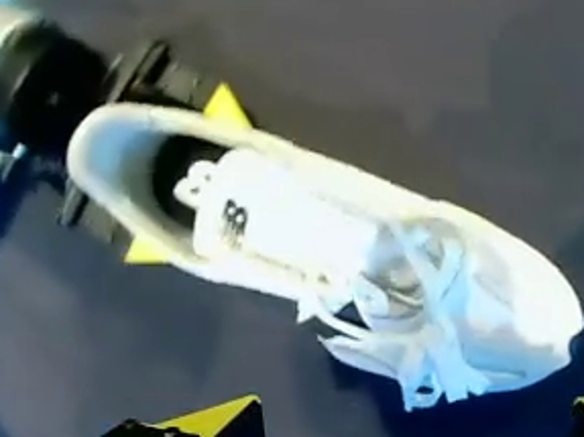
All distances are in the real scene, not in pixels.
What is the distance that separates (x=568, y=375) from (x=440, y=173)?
163 millimetres

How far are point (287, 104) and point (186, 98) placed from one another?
0.240 ft

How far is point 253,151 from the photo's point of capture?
0.190 m

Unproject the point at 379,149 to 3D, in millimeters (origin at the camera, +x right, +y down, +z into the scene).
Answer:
(56, -46, 275)

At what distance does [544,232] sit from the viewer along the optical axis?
242 mm

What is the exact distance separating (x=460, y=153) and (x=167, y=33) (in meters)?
0.256

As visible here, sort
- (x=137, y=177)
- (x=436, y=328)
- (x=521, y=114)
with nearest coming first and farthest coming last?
(x=436, y=328) → (x=137, y=177) → (x=521, y=114)

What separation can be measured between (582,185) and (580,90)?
7.3 cm

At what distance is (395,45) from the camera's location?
0.921ft

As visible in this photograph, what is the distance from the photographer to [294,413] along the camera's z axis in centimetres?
27.0

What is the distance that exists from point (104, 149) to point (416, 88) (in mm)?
199

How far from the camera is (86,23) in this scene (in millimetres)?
360

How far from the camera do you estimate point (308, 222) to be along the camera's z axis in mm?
187

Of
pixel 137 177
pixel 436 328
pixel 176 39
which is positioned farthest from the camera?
pixel 176 39

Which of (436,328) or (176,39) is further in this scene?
(176,39)

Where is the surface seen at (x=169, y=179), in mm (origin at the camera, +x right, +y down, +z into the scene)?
(-79, -25, 265)

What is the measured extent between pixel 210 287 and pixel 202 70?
6.36 inches

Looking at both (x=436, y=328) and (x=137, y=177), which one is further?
(x=137, y=177)

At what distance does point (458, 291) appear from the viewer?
7.18 inches

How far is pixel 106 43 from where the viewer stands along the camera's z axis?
34.7 centimetres

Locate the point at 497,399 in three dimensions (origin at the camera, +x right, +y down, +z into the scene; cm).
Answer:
(12.9, 11.9, 23.7)

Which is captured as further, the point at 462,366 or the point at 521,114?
the point at 521,114

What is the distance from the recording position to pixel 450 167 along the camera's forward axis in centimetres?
26.2
